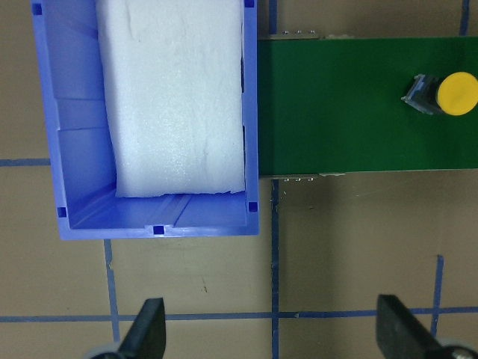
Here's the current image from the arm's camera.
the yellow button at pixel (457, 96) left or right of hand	right
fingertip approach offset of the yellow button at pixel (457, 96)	18 centimeters
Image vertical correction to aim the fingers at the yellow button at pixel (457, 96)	up
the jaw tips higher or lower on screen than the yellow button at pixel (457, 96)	lower
